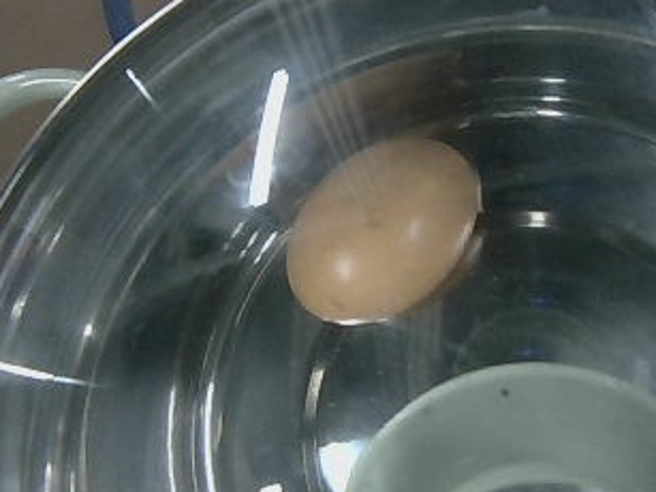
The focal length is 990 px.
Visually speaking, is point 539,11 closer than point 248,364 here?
Yes

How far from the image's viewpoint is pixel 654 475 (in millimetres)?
158

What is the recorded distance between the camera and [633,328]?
0.890ft

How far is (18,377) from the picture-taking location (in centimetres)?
22.2

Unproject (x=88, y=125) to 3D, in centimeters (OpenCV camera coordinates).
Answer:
(-4.8, -2.5, 20.9)

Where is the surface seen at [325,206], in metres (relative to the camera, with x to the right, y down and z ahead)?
(0.000, -0.010, 0.252)

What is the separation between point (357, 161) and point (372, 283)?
1.44 inches

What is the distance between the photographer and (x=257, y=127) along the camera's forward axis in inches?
8.94

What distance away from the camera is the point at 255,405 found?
275 millimetres

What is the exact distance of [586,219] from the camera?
0.263 m

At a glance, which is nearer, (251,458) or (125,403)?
(125,403)

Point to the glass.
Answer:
(385,227)

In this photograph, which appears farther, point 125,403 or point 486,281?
point 486,281

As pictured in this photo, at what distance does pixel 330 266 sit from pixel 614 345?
0.278 feet

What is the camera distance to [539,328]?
278 mm

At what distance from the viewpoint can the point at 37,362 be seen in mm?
224

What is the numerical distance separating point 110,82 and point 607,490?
4.97 inches

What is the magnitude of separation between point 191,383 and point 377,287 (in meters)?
0.053
